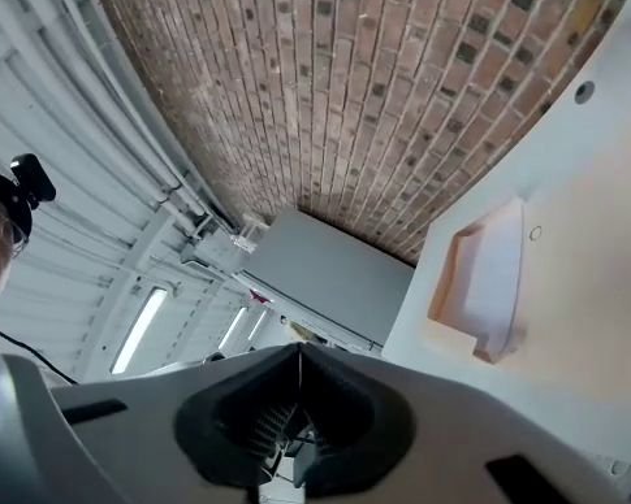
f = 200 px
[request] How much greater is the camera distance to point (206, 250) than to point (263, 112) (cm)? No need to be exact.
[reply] Point (206, 250) is 169 cm farther back.
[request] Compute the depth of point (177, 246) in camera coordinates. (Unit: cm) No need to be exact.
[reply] It's about 230 cm away.
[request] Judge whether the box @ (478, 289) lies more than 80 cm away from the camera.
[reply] no
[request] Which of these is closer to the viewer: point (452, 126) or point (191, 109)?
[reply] Pretty sure it's point (452, 126).
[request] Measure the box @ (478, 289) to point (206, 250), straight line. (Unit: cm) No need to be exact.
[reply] approx 272 cm
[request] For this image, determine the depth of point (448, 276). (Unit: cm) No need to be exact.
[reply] Looks like 44 cm.
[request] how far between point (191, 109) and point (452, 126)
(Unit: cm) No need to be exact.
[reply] ~123 cm
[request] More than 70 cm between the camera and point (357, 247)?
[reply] yes
